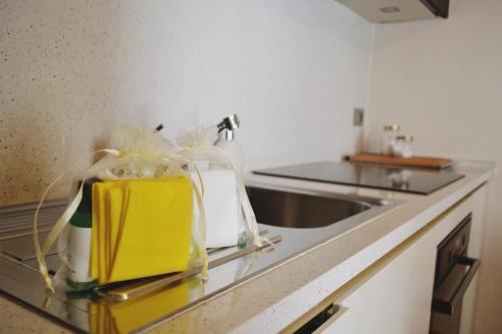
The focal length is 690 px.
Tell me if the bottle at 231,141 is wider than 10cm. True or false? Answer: false
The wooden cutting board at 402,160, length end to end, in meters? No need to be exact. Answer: 0.39m
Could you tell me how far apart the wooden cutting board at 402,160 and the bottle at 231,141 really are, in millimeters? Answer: 1179mm
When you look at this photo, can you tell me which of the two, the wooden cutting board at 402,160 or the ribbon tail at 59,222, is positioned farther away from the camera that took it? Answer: the wooden cutting board
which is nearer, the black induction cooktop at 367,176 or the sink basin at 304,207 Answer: the sink basin
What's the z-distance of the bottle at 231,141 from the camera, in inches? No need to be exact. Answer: 67in
